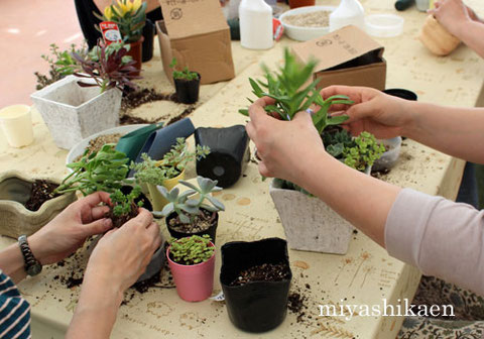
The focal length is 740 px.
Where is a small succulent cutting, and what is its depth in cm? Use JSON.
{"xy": [296, 93], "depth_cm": 92.2}
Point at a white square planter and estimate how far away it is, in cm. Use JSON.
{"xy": [77, 110], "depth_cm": 127.6}
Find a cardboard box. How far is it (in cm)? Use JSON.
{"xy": [345, 59], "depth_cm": 129.7}
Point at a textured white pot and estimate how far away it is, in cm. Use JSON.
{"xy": [310, 222], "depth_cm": 103.8}
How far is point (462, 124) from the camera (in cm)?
104.7
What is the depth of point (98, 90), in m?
1.36
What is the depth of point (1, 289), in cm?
88.6
